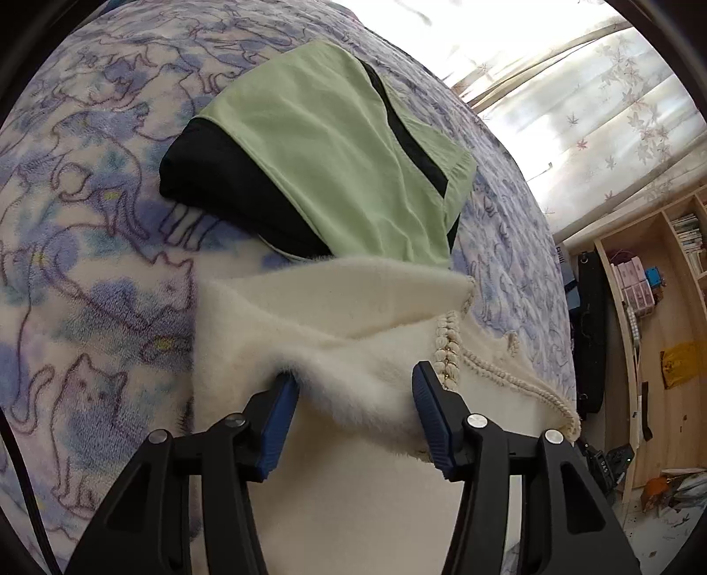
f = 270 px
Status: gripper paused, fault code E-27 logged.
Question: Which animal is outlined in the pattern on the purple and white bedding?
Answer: Cats

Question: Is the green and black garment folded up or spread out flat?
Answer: Folded up

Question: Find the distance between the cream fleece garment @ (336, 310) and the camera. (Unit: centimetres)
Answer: 18.4 cm

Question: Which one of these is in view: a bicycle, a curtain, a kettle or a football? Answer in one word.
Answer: Curtain

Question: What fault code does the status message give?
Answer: E-27

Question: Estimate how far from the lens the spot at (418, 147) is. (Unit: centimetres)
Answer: 29.5 cm

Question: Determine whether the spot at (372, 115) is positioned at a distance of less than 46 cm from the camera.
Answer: Yes

